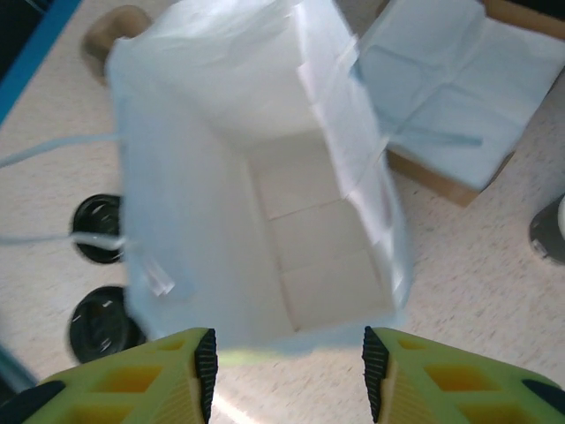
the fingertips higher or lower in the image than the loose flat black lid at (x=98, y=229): lower
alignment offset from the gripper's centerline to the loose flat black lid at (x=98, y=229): 24.7 centimeters left; 14.4 centimeters down
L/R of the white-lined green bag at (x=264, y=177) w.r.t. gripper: left
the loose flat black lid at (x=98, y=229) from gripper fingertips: 43.5 centimeters
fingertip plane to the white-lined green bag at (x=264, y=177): 36.9 centimeters
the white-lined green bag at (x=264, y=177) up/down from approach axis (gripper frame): 8.6 centimeters down
